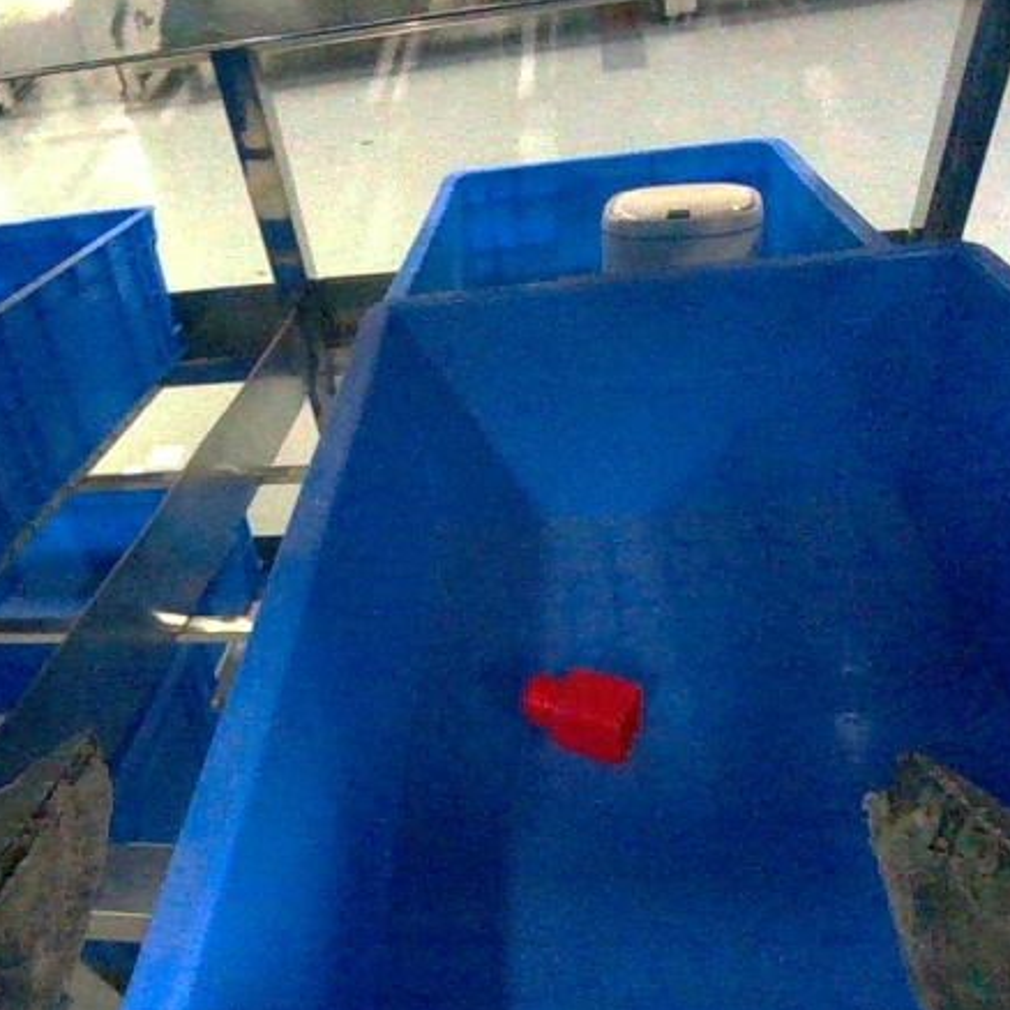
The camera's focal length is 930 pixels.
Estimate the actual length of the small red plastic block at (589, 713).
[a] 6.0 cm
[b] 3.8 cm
a
